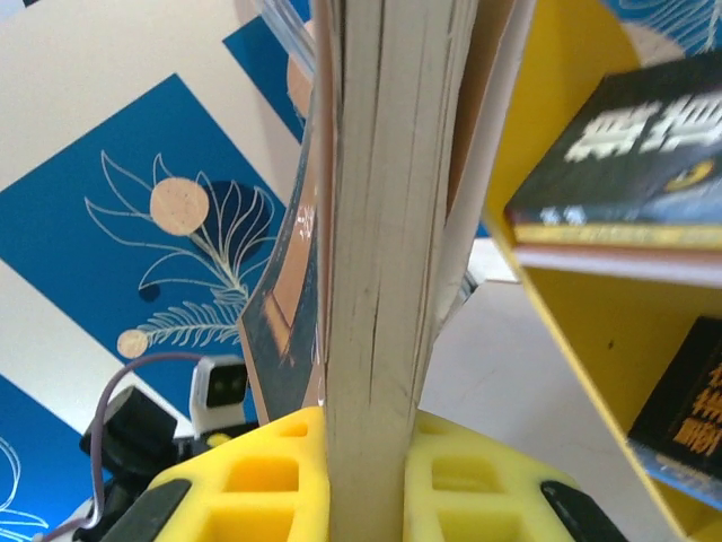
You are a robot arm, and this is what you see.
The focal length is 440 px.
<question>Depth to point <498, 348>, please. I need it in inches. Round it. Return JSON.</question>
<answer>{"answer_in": 34}</answer>
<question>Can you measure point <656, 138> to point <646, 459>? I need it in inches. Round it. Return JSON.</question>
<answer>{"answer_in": 11}</answer>
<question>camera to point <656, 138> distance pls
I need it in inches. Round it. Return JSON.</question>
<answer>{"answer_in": 10}</answer>
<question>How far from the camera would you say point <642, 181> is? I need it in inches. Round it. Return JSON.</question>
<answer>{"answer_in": 9}</answer>
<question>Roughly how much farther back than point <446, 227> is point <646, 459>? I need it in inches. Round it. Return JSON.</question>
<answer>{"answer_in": 13}</answer>
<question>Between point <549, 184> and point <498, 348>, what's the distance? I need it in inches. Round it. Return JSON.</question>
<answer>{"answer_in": 25}</answer>
